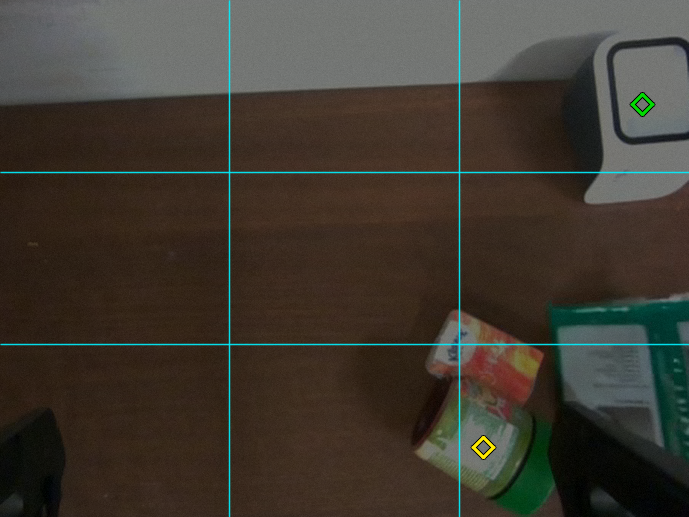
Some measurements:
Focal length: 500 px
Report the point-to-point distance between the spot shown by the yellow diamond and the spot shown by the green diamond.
304 millimeters.
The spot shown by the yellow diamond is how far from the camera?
330 millimeters.
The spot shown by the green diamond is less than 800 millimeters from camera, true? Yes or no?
Yes.
